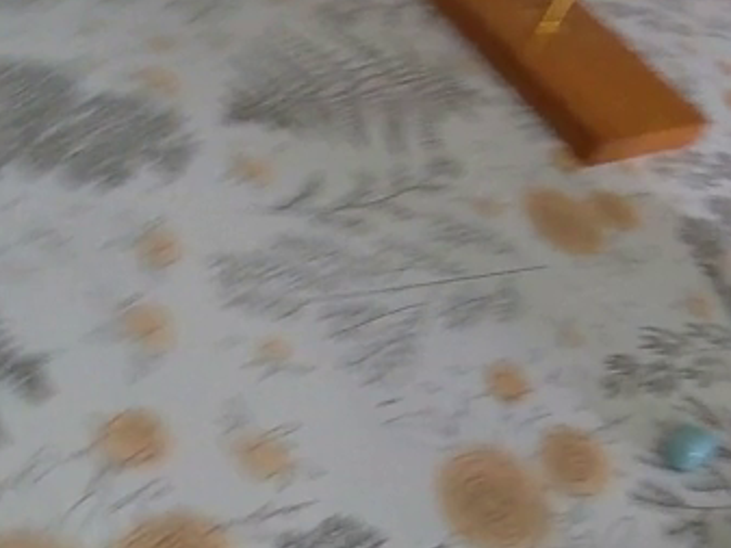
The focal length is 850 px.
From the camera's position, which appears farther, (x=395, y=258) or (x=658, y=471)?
(x=395, y=258)

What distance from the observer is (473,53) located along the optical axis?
1.618 ft

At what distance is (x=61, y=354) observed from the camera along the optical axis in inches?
10.19

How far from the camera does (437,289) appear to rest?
1.114 ft

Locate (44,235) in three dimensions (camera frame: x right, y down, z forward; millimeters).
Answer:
(-105, -12, 288)

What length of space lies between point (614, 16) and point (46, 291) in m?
0.49

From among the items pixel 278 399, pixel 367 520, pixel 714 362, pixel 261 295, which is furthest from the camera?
pixel 714 362

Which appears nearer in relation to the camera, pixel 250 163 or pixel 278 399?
pixel 278 399

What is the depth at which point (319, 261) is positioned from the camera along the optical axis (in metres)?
0.33

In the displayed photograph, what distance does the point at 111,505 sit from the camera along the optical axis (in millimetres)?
231

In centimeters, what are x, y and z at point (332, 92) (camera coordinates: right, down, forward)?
(-1.5, -8.6, 41.0)

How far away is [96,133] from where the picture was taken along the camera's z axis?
331 millimetres

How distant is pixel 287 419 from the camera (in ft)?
0.89

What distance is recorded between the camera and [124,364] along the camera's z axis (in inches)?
10.39

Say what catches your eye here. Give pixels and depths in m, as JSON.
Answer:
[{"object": "pale blue earbud", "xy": [688, 447], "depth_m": 0.311}]

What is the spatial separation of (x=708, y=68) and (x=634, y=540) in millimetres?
457

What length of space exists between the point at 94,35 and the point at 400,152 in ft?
0.46

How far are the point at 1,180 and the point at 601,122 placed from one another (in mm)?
302
